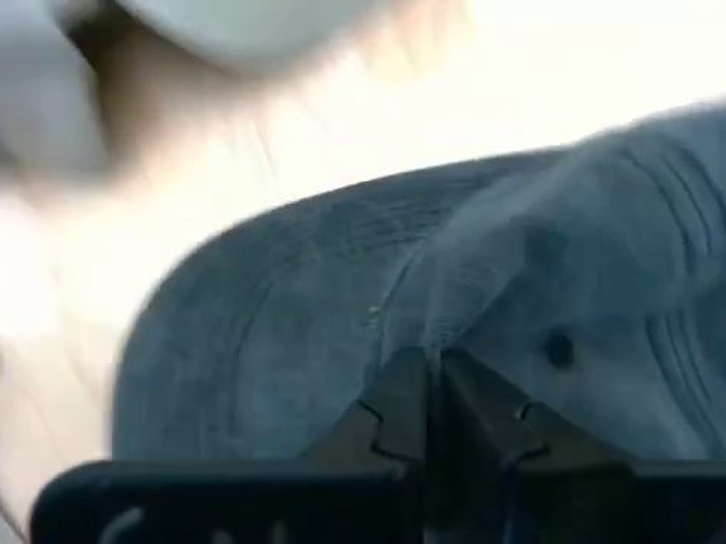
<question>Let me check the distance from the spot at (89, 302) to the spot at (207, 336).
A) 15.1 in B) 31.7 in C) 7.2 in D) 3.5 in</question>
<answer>D)</answer>
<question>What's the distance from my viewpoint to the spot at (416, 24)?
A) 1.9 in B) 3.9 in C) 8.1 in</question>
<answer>C)</answer>
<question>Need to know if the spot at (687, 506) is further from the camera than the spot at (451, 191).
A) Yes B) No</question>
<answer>B)</answer>
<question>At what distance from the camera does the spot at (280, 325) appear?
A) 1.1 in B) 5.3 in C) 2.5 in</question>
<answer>B)</answer>
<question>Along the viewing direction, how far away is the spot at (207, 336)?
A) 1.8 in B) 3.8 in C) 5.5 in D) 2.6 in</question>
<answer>C)</answer>
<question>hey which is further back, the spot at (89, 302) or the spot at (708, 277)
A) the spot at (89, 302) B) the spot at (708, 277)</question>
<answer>A)</answer>
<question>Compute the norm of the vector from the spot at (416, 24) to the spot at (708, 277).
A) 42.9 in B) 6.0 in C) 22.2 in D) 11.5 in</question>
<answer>B)</answer>
